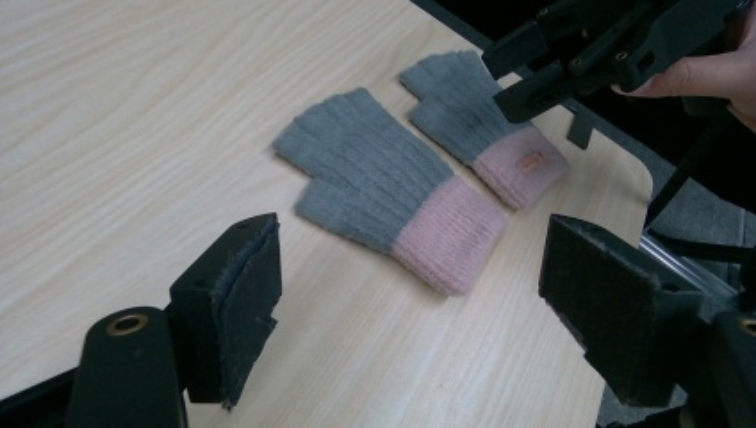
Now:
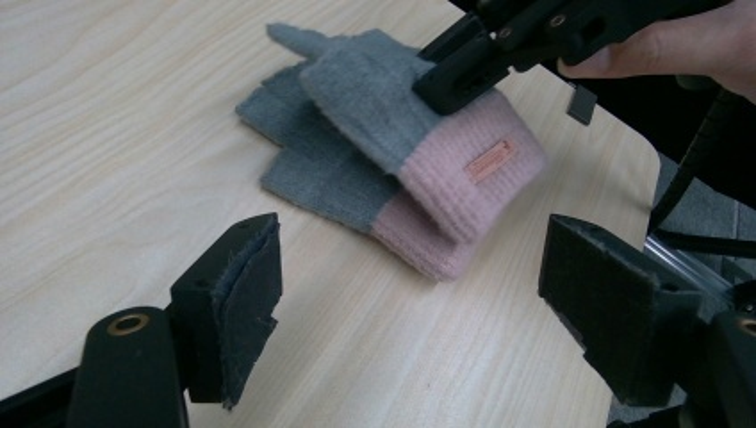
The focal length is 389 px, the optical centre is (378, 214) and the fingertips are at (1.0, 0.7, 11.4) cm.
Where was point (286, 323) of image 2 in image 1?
[319, 332]
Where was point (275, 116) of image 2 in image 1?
[306, 150]
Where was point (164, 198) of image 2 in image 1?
[213, 225]
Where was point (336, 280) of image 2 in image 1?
[361, 294]
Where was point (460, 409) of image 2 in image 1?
[468, 406]
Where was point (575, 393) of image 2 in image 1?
[568, 394]
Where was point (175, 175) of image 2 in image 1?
[223, 203]
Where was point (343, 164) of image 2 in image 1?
[366, 192]
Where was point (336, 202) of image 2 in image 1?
[360, 226]
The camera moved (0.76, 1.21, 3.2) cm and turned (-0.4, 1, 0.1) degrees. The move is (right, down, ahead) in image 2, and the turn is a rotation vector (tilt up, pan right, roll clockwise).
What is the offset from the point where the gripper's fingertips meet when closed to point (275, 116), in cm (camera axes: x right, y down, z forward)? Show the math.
Match in image 1: (306, 150)
Lens distortion: small
Corrected for the turn = (306, 150) rotated by (0.4, -1, -0.1) degrees = (299, 147)
Disparity in y = 147 - 116 = 31 px
Pixels from centre = 147 - 214 = -67 px
Depth = (focal length * move down - pixels from centre * move ahead) / disparity = (389 * 1.21 - (-67) * 3.2) / 31 = (470.69 - (-214.4)) / 31 = 685.09 / 31 = 22.1 cm
Right of the camera = (x - centre x) * depth / focal length = (275 - 378) * 22.1 / 389 = -5.9 cm
Down from the camera = (y - centre y) * depth / focal length = (116 - 214) * 22.1 / 389 = -5.6 cm
From the fingertips = (right, down, depth) - fingertips = (-5.9, -5.6, 22.1) - (1.0, 0.7, 11.4) = (-6.9, -6.3, 10.7) cm
Between the fingers? no
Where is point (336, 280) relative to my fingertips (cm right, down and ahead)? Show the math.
Match in image 1: (361, 294)
Lens distortion: small
Corrected for the turn = (361, 294) rotated by (0.4, -1, -0.1) degrees = (354, 291)
Disparity in x = 354 - 336 = 18 px
Pixels from centre = 354 - 378 = -24 px
Depth = (focal length * move right - pixels from centre * move ahead) / disparity = (389 * 0.76 - (-24) * 3.2) / 18 = (295.64 - (-76.8)) / 18 = 372.44 / 18 = 20.7 cm
Right of the camera = (x - centre x) * depth / focal length = (336 - 378) * 20.7 / 389 = -2.2 cm
Down from the camera = (y - centre y) * depth / focal length = (280 - 214) * 20.7 / 389 = 3.5 cm
From the fingertips = (right, down, depth) - fingertips = (-2.2, 3.5, 20.7) - (1.0, 0.7, 11.4) = (-3.2, 2.8, 9.3) cm
Between the fingers? no
